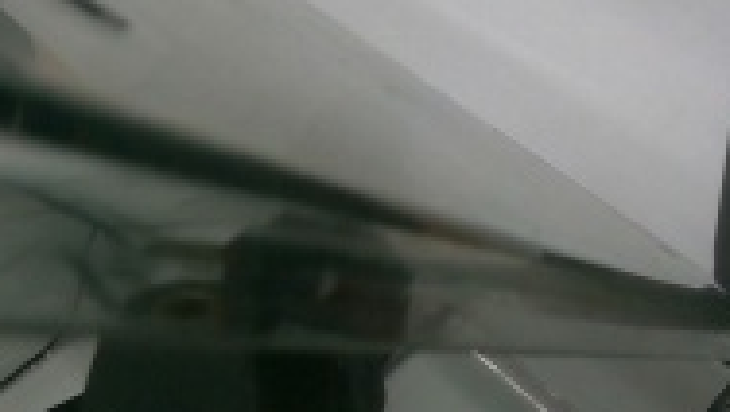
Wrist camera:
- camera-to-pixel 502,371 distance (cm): 17.0
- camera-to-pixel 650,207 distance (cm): 18.9
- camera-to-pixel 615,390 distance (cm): 16.2
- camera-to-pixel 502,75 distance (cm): 22.4
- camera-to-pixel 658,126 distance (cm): 20.4
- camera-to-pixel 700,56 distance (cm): 21.5
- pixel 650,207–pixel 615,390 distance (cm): 4.8
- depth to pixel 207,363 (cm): 6.8
